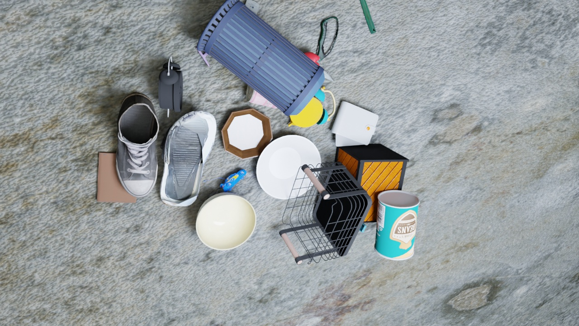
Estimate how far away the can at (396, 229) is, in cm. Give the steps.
Edge pixels: (399, 190), (394, 260)
True size across the line of sight ≈ 17.4 cm
Size in pixels = √((399 - 394)² + (260 - 190)²) = 70 px
Focal length ≈ 420 px
Distance = focal length · true size / size in pixels = 420 · 17.4 / 70 = 104.4 cm
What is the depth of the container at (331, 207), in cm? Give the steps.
Edge pixels: (325, 162), (325, 260)
True size across the line of sight ≈ 24.5 cm
Size in pixels = 260 - 162 = 98 px
Distance = focal length · true size / size in pixels = 420 · 24.5 / 98 = 105.0 cm
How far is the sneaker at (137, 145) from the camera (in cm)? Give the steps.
Edge pixels: (138, 92), (135, 197)
True size across the line of sight ≈ 22.6 cm
Size in pixels = √((138 - 135)² + (197 - 92)²) = 105 px
Distance = focal length · true size / size in pixels = 420 · 22.6 / 105 = 90.4 cm
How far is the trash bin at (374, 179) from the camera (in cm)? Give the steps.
Edge pixels: (372, 143), (372, 221)
True size across the line of sight ≈ 20.8 cm
Size in pixels = 221 - 143 = 78 px
Distance = focal length · true size / size in pixels = 420 · 20.8 / 78 = 112.0 cm
